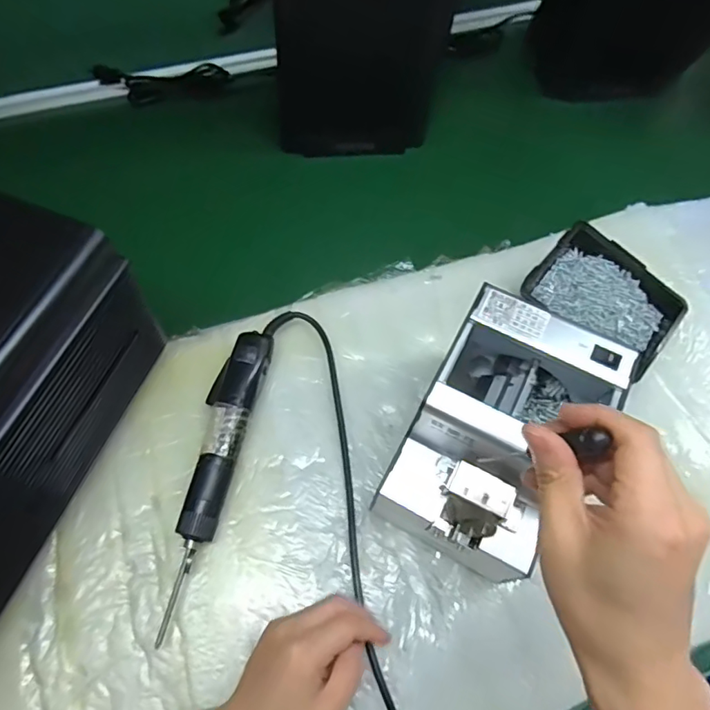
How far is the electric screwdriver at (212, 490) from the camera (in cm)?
47.9
